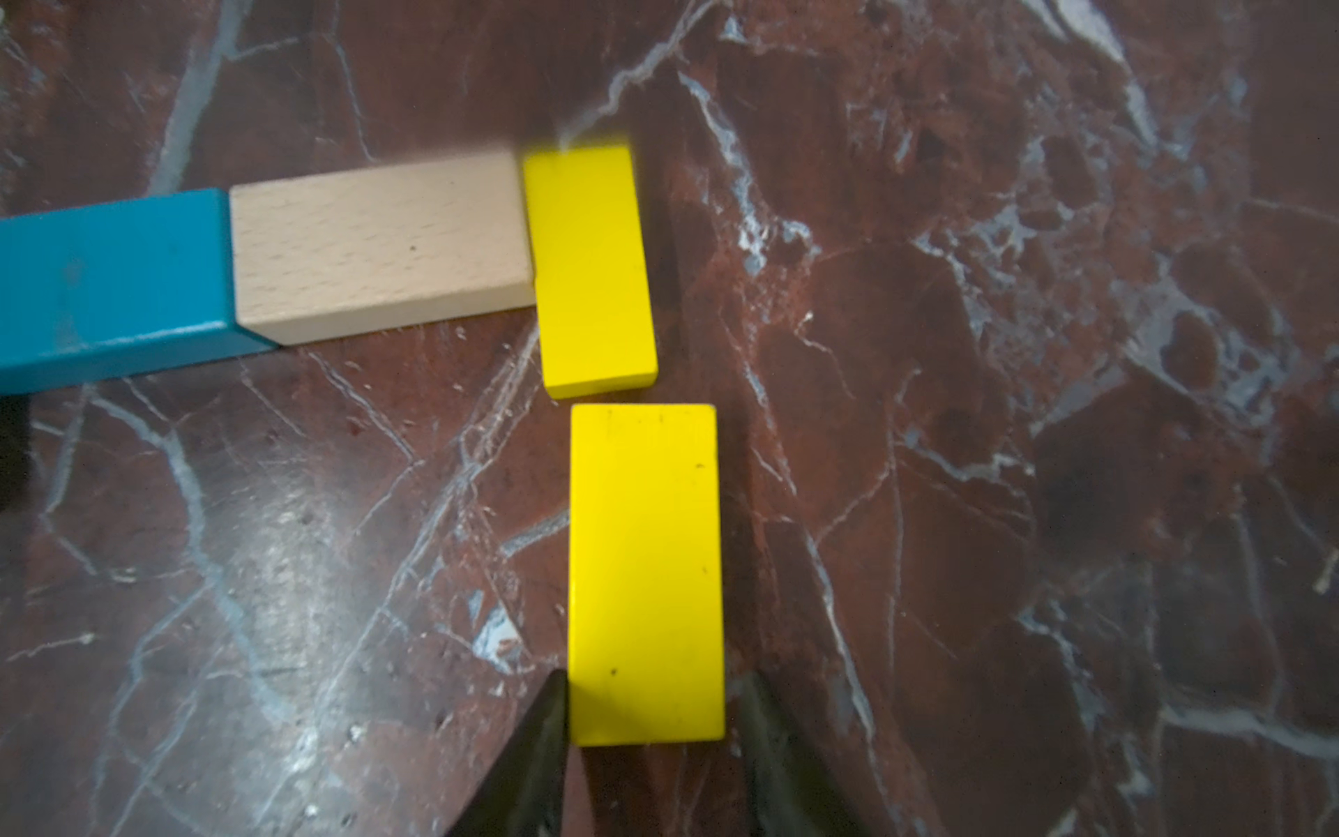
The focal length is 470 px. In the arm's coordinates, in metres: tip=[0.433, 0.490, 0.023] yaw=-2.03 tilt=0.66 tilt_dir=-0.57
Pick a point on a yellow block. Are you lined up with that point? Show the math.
Yellow block: at (644, 594)
Where the gripper would land if lowered vertically: (657, 688)
Offset right in the picture ≈ -0.003 m
Offset up in the picture ≈ 0.018 m
Picture right, in the arm's axes = (cos(yaw), sin(yaw)) = (cos(-2.03), sin(-2.03)) = (-0.443, -0.896)
Picture up, in the arm's axes = (-sin(yaw), cos(yaw)) = (0.896, -0.443)
Move = offset right * picture right + offset up * picture up = -0.003 * (-0.443, -0.896) + 0.018 * (0.896, -0.443) = (0.017, -0.005) m
Goal = tip + move = (0.433, 0.490) + (0.017, -0.005) = (0.450, 0.485) m
Length of the move = sqrt(0.017^2 + (-0.005)^2) = 0.018 m
Lined up (within 0.02 m)? 0.018 < 0.02, so yes
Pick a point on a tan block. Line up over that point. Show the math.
Tan block: at (392, 245)
Where the gripper would land if lowered vertically: (657, 688)
Offset right in the picture ≈ -0.057 m
Offset up in the picture ≈ 0.083 m
Picture right, in the arm's axes = (cos(yaw), sin(yaw)) = (cos(-2.03), sin(-2.03)) = (-0.443, -0.896)
Picture up, in the arm's axes = (-sin(yaw), cos(yaw)) = (0.896, -0.443)
Move = offset right * picture right + offset up * picture up = -0.057 * (-0.443, -0.896) + 0.083 * (0.896, -0.443) = (0.100, 0.014) m
Goal = tip + move = (0.433, 0.490) + (0.100, 0.014) = (0.533, 0.504) m
Length of the move = sqrt(0.100^2 + 0.014^2) = 0.101 m
Lined up before the move (within 0.02 m)? 0.101 >= 0.02, so no
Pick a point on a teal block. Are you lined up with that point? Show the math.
Teal block: at (114, 274)
Where the gripper would land if lowered vertically: (657, 688)
Offset right in the picture ≈ -0.110 m
Offset up in the picture ≈ 0.076 m
Picture right, in the arm's axes = (cos(yaw), sin(yaw)) = (cos(-2.03), sin(-2.03)) = (-0.443, -0.896)
Picture up, in the arm's axes = (-sin(yaw), cos(yaw)) = (0.896, -0.443)
Move = offset right * picture right + offset up * picture up = -0.110 * (-0.443, -0.896) + 0.076 * (0.896, -0.443) = (0.117, 0.065) m
Goal = tip + move = (0.433, 0.490) + (0.117, 0.065) = (0.550, 0.555) m
Length of the move = sqrt(0.117^2 + 0.065^2) = 0.134 m
Lined up (within 0.02 m)? 0.134 >= 0.02, so no
